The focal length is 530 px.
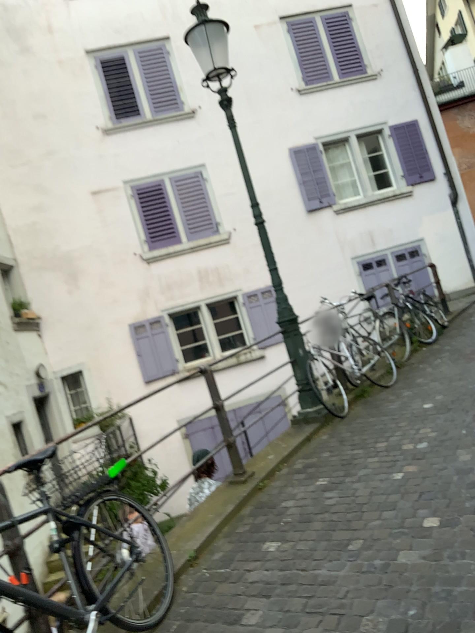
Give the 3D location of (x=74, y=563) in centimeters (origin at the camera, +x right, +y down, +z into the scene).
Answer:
(-73, 111, 236)

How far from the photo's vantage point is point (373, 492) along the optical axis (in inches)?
131

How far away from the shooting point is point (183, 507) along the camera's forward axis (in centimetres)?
392

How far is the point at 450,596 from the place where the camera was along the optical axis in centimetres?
221

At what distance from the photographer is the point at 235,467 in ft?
13.9

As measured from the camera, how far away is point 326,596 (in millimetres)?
2441

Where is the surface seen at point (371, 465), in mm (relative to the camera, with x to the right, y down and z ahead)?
(942, 1067, 3768)

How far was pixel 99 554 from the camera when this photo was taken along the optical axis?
257 centimetres

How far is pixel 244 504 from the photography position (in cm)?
372

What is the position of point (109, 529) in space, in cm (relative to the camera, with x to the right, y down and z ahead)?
(-66, 109, 269)

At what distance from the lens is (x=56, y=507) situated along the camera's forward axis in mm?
2480

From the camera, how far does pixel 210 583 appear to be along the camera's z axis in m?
2.84

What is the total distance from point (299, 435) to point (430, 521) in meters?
2.20

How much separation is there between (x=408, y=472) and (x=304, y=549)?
0.97m
